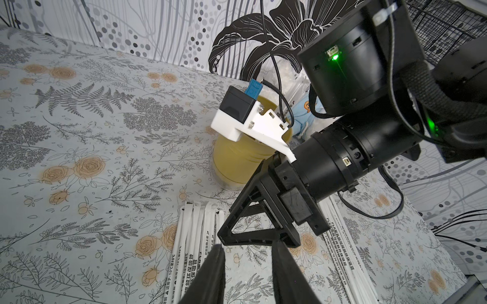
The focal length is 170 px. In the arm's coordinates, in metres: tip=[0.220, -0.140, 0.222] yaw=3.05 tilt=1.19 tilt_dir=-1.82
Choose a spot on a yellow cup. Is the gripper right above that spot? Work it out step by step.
Yellow cup: at (239, 156)
Where the gripper would land: (193, 284)
Error right in the picture ≈ 0.028 m
Error up in the picture ≈ 0.145 m
Picture right, in the arm's axes = (cos(yaw), sin(yaw)) = (cos(3.05), sin(3.05)) = (-0.996, 0.091)
Picture up, in the arm's axes = (-sin(yaw), cos(yaw)) = (-0.091, -0.996)
Move = error right * picture right + error up * picture up = 0.028 * (-0.996, 0.091) + 0.145 * (-0.091, -0.996) = (-0.041, -0.142) m
Goal = tip + move = (0.220, -0.140) + (-0.041, -0.142) = (0.179, -0.282) m
Distance to move = sqrt((-0.041)^2 + (-0.142)^2) = 0.148 m
Lined up (within 0.02 m)? 0.148 >= 0.02, so no
